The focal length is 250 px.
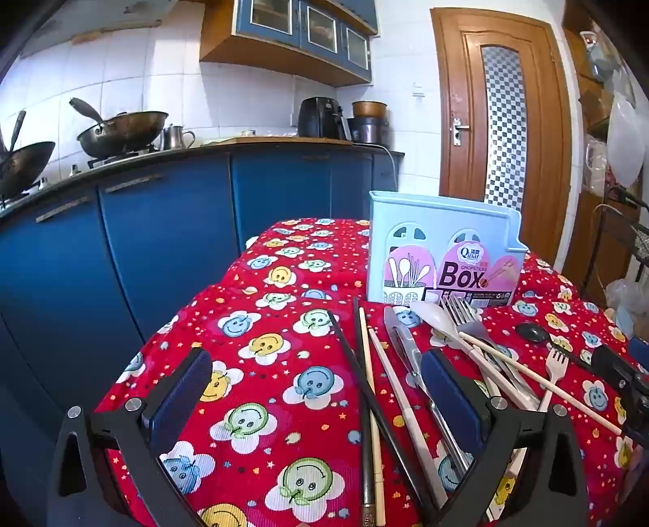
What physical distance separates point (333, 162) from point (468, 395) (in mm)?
1064

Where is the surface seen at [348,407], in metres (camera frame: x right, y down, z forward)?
(0.019, 0.084, 0.147)

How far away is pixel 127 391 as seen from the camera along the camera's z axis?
0.135m

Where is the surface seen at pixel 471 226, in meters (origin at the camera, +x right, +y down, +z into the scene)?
(0.147, -0.050, 0.207)

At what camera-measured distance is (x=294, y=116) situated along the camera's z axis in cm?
134.0

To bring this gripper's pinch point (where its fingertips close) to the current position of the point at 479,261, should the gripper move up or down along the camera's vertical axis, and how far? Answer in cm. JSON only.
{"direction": "up", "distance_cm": 5.2}

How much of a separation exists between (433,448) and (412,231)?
18.3cm

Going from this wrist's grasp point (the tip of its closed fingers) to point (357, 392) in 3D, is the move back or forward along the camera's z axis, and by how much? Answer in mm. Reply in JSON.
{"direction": "forward", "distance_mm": 28}

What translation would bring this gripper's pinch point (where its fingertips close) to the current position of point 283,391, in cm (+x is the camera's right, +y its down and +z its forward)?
(-2.4, 4.4, 2.9)

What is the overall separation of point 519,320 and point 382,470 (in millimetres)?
218

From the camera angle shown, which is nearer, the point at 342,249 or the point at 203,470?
the point at 203,470

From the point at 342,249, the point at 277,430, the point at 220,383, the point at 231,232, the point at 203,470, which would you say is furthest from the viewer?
the point at 231,232

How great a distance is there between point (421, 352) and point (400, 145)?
165.5cm

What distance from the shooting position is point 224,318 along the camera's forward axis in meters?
0.233

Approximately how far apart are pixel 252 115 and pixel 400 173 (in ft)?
3.350

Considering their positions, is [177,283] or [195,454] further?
[177,283]

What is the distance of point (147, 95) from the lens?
0.669m

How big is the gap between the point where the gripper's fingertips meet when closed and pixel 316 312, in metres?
0.113

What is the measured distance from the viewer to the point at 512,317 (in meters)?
0.215

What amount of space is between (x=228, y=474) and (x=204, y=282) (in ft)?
2.198

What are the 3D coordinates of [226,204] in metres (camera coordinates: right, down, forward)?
(-0.270, -0.216, 0.678)

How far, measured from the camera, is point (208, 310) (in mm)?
244

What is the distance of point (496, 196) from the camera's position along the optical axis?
1.182 meters

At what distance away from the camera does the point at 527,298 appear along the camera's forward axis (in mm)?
264

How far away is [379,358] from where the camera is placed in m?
0.187

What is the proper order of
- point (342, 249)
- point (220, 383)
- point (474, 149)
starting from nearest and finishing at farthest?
1. point (220, 383)
2. point (342, 249)
3. point (474, 149)
